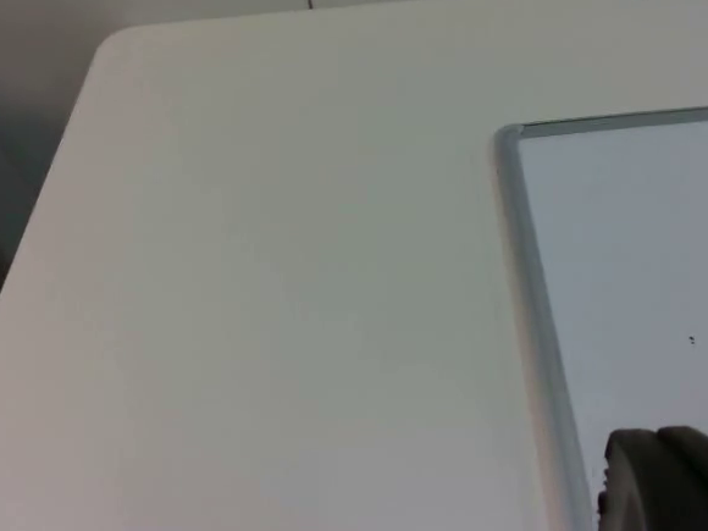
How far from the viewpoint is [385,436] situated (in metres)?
0.428

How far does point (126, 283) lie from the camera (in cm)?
53.4

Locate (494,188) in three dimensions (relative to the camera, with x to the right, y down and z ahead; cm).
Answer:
(10.5, -5.7, 55.8)

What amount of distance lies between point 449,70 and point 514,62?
5.7 centimetres

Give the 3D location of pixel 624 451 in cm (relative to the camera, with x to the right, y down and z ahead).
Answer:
(4.0, 2.7, 11.0)

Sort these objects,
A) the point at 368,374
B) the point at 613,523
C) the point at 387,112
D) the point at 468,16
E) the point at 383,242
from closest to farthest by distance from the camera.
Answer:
the point at 613,523 → the point at 368,374 → the point at 383,242 → the point at 387,112 → the point at 468,16

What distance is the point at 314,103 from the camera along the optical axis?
66.0cm

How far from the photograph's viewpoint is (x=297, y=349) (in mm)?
477

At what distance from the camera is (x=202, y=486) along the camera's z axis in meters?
0.419

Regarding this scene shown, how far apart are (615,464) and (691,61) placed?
1.985 ft

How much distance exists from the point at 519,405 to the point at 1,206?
841mm

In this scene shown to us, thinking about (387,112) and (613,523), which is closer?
(613,523)

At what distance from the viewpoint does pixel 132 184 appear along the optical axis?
0.611 m

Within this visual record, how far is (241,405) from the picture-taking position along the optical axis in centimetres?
45.3

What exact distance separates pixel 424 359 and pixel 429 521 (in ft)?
0.338

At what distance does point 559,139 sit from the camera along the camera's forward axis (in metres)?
0.583

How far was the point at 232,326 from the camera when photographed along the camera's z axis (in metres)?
0.496

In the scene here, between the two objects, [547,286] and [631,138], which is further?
[631,138]

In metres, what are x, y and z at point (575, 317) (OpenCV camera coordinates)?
(0.139, 0.033, 0.468)

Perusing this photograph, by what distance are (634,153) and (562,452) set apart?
10.17 inches

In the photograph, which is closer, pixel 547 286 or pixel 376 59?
pixel 547 286

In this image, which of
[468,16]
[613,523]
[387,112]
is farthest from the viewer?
[468,16]

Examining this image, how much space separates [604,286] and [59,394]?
0.352 metres
